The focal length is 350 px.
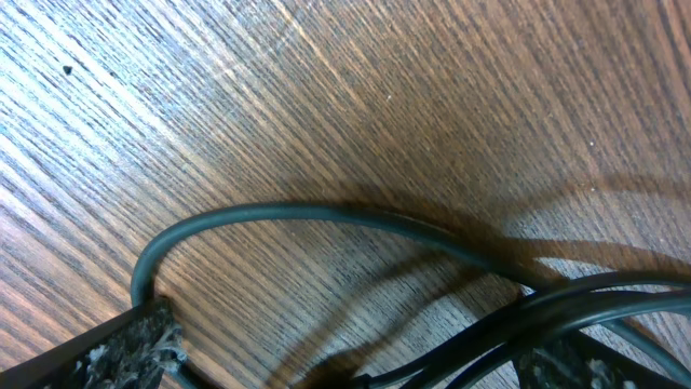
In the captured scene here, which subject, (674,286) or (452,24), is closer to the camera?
(452,24)

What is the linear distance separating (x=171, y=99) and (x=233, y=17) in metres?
0.022

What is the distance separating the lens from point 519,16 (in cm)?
6.9

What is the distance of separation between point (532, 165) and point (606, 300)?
0.127ft

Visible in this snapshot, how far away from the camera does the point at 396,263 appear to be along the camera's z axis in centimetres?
9.1

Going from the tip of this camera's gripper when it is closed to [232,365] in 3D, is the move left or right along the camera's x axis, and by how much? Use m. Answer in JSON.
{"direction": "left", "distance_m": 0.033}

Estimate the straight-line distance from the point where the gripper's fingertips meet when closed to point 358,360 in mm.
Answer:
18

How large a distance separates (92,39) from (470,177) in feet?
0.280

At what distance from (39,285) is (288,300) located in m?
0.068

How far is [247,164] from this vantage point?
80 millimetres

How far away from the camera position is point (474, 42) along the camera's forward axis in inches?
2.77

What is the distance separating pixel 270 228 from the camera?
0.284ft

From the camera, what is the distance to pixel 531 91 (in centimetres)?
7.4

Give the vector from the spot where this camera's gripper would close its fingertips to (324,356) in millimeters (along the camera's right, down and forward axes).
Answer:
(-5, 14, 8)

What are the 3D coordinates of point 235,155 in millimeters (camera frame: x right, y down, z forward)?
(-25, -9, 79)

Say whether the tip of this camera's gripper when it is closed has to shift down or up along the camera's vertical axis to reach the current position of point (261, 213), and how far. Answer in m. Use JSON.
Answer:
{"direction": "up", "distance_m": 0.029}

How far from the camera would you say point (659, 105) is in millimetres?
75

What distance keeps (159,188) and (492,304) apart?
0.091 metres

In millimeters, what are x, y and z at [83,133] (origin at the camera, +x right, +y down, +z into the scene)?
(-59, -14, 77)

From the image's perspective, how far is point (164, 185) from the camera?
0.270 feet

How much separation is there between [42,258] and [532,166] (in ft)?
0.410

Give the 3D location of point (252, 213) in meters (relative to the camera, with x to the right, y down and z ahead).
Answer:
(-0.023, 0.004, 0.084)

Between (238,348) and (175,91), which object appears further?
(238,348)

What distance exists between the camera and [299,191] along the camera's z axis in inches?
3.26
